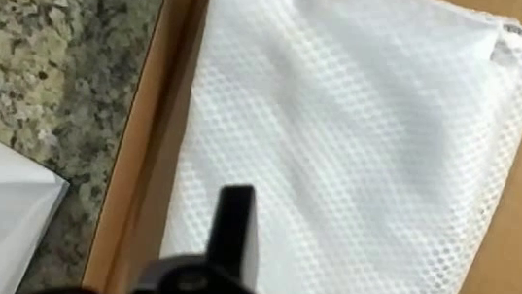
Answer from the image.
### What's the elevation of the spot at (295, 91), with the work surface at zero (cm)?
5.2

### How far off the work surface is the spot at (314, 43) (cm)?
6.3

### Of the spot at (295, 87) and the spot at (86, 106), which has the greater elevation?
spot at (295, 87)

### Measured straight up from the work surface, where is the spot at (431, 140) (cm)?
6.7

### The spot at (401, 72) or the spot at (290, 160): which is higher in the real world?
spot at (401, 72)

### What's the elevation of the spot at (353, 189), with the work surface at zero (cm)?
4.3

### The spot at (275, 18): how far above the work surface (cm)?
6.0

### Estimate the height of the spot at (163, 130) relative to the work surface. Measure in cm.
0.0

